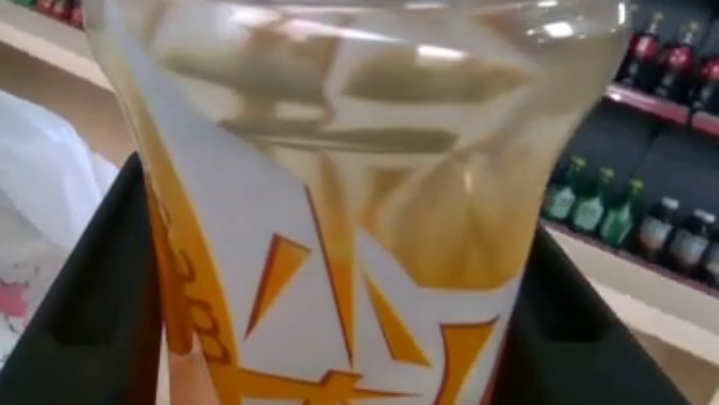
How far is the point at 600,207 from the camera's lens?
1.859 meters

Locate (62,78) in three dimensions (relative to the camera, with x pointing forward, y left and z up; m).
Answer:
(0.632, 0.316, 0.132)

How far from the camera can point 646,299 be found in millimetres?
477

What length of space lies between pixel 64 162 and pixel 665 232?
1697 mm

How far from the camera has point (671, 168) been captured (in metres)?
1.928

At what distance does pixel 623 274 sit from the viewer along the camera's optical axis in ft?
1.684

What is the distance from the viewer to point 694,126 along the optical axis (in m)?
1.824

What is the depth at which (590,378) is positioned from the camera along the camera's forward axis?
8.1 cm

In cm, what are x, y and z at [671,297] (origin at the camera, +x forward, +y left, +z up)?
(50.4, -22.4, -6.9)

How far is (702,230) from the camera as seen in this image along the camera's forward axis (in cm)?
181.8

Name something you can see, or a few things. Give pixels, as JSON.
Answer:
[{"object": "bottle", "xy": [347, 257]}]

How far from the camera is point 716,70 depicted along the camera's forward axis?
5.923ft
